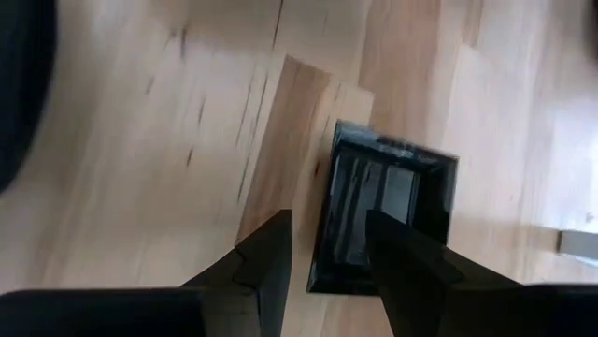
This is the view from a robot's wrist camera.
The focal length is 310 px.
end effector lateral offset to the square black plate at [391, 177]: Right by 3 centimeters
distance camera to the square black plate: 14 centimeters
